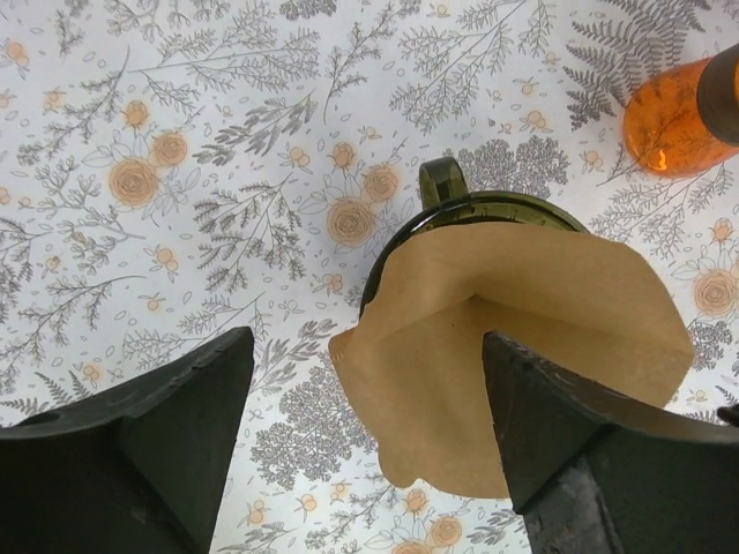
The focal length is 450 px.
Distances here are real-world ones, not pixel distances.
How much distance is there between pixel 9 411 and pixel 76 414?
0.401m

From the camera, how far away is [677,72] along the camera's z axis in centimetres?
33.5

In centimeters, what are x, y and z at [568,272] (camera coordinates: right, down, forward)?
(6.7, -0.3, 15.3)

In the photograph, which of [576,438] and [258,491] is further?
[258,491]

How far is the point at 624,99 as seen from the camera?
0.380m

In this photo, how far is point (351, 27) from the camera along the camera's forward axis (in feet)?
1.212

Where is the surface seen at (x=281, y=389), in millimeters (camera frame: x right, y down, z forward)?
(-77, 92, 383)

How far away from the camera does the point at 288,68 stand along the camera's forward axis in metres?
0.369

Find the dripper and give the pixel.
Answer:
(445, 185)

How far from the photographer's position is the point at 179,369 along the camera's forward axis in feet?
0.340

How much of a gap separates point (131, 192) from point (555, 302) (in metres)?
0.343

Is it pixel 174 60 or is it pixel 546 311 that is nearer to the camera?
pixel 546 311

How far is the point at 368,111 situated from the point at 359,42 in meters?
0.057

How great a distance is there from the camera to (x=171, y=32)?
364mm

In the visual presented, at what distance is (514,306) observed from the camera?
208 millimetres

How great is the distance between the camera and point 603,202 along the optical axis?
0.384 m

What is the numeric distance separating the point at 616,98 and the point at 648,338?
1.007 ft

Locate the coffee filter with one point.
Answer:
(520, 335)
